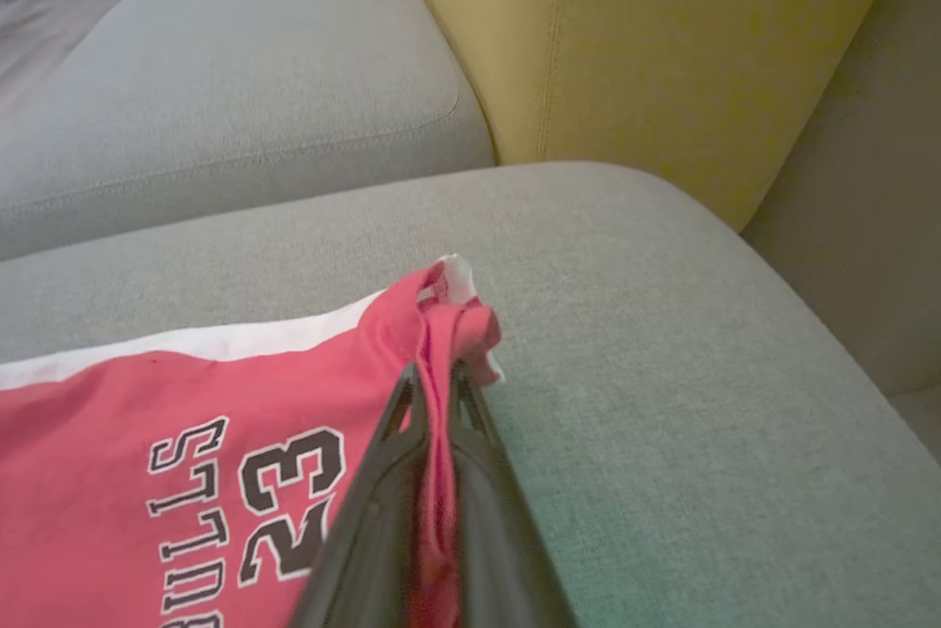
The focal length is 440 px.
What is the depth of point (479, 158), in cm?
45.8
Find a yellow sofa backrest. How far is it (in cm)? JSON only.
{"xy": [649, 74], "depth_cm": 35.8}
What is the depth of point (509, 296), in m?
0.221
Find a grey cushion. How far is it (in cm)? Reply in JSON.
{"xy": [252, 92], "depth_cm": 43.8}
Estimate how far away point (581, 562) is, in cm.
14.6
